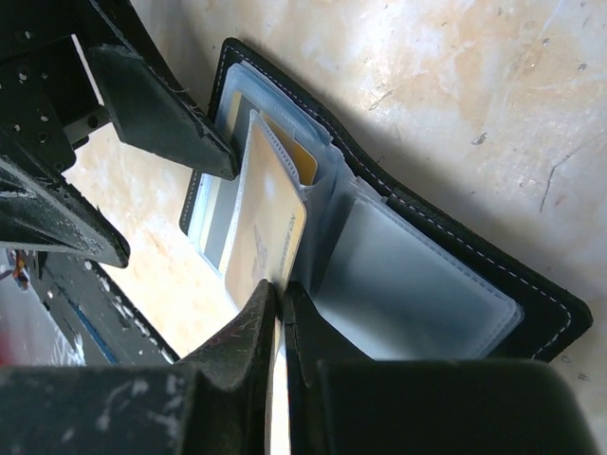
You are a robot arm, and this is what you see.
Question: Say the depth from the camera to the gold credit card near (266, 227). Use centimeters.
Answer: 14.4

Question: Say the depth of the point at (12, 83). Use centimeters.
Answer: 15.9

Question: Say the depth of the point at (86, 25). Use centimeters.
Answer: 16.0

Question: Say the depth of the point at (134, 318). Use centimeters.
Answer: 29.5

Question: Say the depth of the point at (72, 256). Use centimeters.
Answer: 36.3

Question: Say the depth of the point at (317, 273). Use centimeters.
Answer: 14.0

